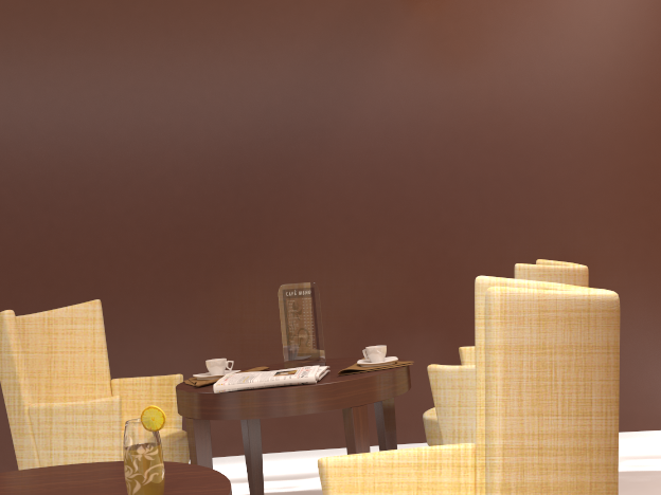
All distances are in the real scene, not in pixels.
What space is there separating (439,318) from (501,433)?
3651mm

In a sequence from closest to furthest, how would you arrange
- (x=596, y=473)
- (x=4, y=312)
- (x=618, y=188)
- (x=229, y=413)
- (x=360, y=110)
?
(x=596, y=473)
(x=229, y=413)
(x=4, y=312)
(x=618, y=188)
(x=360, y=110)

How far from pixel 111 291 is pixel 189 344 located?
507mm

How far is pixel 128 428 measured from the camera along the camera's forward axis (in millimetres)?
1661

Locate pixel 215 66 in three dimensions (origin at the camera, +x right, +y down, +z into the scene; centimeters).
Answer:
(-62, -98, 513)

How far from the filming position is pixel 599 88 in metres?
4.65

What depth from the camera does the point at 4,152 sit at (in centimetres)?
522

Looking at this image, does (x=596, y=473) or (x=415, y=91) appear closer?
(x=596, y=473)

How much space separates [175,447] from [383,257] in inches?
69.1

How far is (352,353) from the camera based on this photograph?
499 cm

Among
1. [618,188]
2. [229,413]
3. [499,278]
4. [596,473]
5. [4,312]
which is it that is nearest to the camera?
[596,473]

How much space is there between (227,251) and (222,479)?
3349 millimetres

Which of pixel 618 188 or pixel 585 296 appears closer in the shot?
pixel 585 296

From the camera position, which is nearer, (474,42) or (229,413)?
(229,413)

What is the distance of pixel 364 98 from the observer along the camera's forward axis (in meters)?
4.97

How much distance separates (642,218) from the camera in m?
4.60

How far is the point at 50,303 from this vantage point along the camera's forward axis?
17.1 feet

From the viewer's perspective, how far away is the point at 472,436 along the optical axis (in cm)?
329

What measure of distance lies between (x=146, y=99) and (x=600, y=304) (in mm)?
4163

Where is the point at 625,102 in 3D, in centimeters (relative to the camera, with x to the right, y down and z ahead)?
(148, -73, 462)

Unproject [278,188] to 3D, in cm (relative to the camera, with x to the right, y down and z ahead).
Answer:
(-28, -31, 507)

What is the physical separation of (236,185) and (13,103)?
129 centimetres

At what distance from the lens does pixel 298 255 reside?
505 centimetres
